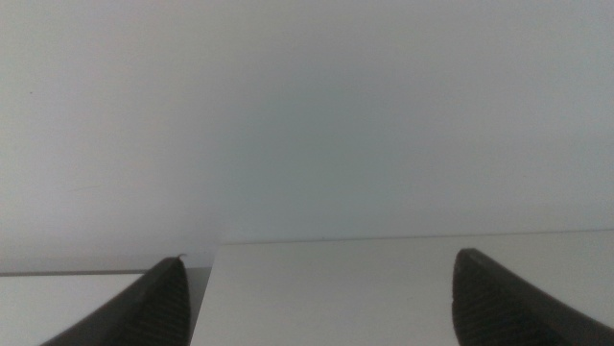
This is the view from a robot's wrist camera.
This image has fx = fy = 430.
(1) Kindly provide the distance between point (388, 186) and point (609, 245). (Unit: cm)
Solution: 32.9 cm.
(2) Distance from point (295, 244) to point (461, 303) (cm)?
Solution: 58.9 cm.
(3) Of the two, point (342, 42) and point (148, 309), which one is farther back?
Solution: Point (342, 42).
